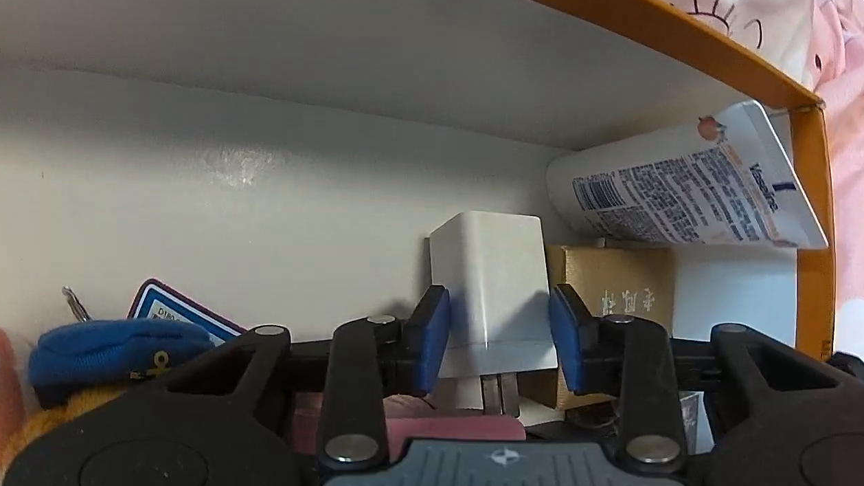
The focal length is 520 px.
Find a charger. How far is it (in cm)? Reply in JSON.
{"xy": [492, 289], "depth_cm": 15.5}
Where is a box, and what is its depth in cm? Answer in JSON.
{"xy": [637, 272], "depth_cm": 19.2}
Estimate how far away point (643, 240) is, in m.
0.210
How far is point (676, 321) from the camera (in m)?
0.205
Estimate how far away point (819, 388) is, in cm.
7.2
